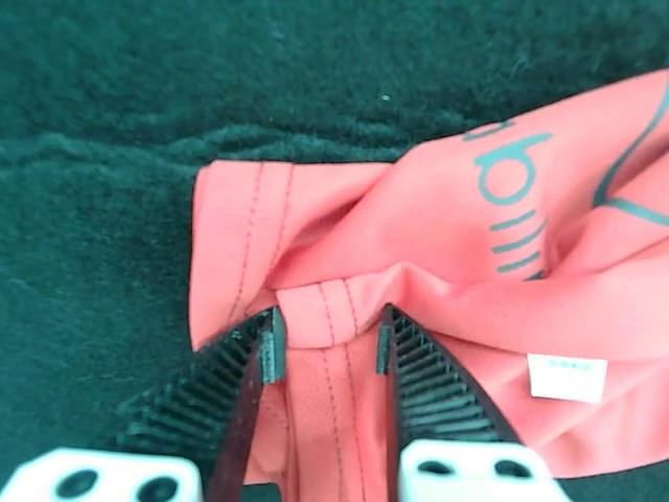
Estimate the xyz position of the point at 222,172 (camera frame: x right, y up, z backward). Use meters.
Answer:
(-0.026, 0.018, -0.121)

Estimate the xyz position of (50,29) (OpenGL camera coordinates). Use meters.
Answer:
(-0.063, 0.050, -0.111)

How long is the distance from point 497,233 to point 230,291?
0.07m

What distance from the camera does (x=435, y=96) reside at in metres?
0.12

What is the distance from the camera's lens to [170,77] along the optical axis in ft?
0.39

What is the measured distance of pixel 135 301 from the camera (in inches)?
5.21

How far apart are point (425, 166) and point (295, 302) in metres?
0.05

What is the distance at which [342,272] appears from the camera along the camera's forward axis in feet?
0.44

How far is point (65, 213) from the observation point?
4.88 inches

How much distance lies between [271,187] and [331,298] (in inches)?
1.37

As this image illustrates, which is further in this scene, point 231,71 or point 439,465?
point 231,71

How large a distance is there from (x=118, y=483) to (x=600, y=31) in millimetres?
140

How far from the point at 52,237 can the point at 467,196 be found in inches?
4.29

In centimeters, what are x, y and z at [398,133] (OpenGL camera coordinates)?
(2.0, 2.9, -12.6)

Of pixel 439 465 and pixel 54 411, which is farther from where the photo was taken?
pixel 54 411

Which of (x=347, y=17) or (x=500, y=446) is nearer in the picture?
(x=500, y=446)

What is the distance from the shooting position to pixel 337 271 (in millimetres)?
134

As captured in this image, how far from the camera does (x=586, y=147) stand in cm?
11.9

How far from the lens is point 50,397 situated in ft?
0.47

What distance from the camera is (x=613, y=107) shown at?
116mm

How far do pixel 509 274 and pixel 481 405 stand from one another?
50 millimetres
